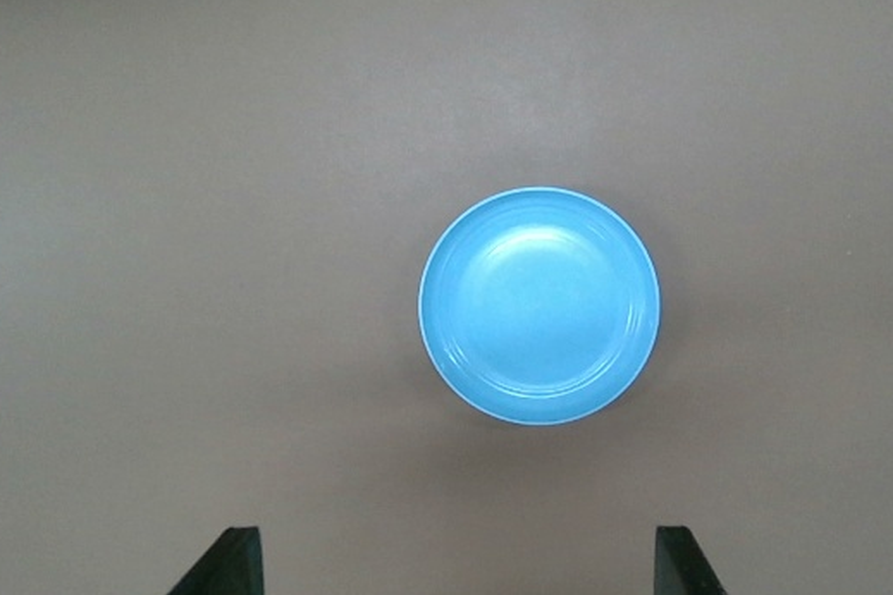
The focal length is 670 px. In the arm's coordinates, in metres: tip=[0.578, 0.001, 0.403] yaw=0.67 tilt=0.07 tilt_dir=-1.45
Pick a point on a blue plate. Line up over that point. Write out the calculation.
Blue plate: at (537, 303)
Going straight down, the gripper lands at: (508, 292)
Offset right in the image ≈ 0.025 m
Offset up in the image ≈ -0.009 m
Image right, in the arm's axes = (cos(yaw), sin(yaw)) = (cos(0.67), sin(0.67)) = (0.784, 0.621)
Image up, in the arm's axes = (-sin(yaw), cos(yaw)) = (-0.621, 0.784)
Move = offset right × image right + offset up × image up = 0.025 × (0.784, 0.621) + (-0.009) × (-0.621, 0.784) = (0.025, 0.008) m
New position = tip + move = (0.578, 0.001) + (0.025, 0.008) = (0.603, 0.009) m
Distance to move = √(0.025² + 0.008²) = 0.026 m
Already lined up (within 0.02 m)? 0.026 ≥ 0.02, so no
